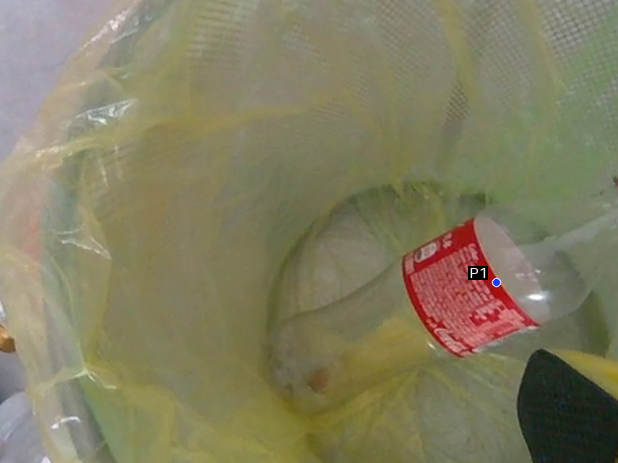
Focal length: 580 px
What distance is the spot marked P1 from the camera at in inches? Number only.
11.0
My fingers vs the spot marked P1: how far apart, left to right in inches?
5.1 to the right
